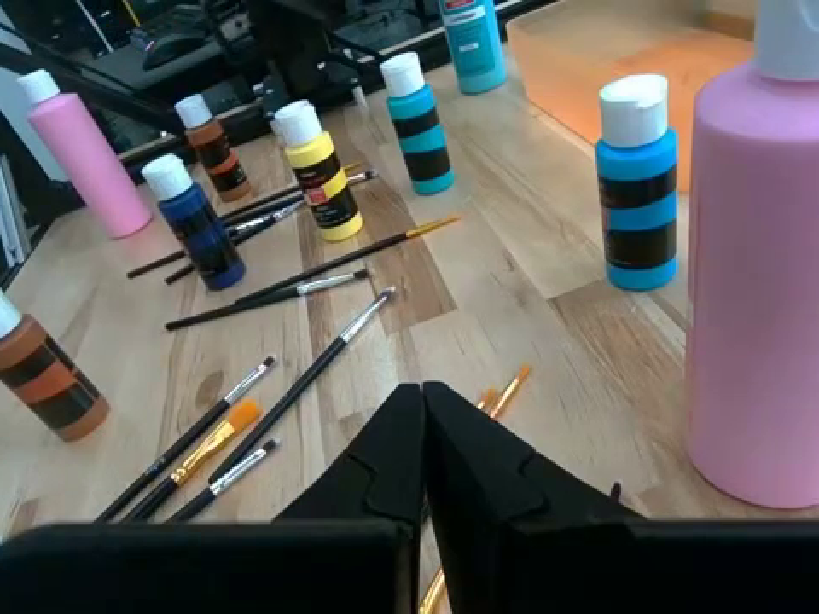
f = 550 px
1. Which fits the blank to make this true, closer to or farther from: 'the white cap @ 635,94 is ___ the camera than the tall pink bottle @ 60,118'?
closer to
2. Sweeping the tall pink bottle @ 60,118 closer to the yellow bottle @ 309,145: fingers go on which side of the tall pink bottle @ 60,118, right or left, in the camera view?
left
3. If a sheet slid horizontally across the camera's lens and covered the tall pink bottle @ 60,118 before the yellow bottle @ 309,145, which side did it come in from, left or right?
left
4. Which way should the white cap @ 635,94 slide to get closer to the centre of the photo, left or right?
left
